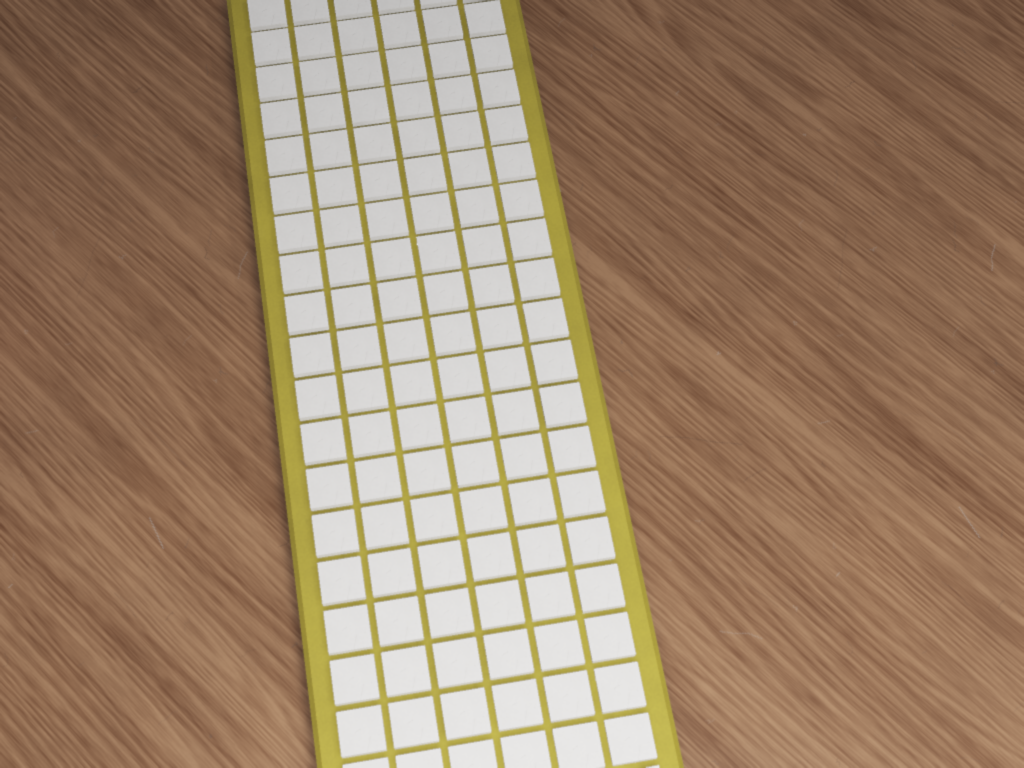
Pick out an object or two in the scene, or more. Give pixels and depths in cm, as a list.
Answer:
- keyboard (439, 398): 60.4 cm

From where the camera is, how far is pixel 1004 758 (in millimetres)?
563

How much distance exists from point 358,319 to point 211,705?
161 millimetres

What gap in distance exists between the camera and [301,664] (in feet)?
1.884

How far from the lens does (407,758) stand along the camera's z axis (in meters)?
0.544

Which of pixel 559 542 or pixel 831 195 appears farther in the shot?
pixel 831 195

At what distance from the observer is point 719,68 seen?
2.256ft

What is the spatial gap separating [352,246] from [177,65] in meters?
0.134

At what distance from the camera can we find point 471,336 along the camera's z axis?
612 mm

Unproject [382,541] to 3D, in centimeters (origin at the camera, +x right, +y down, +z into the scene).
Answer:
(-4.9, 6.0, 57.7)

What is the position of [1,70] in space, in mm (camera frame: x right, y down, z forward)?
(-229, -141, 683)

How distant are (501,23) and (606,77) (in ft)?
0.174

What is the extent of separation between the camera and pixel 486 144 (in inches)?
25.72

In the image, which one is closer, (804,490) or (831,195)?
(804,490)

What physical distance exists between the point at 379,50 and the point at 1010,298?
0.292m

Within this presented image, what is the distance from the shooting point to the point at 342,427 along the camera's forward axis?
23.56 inches

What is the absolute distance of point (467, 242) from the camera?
2.067ft

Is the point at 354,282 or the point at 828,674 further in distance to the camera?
the point at 354,282
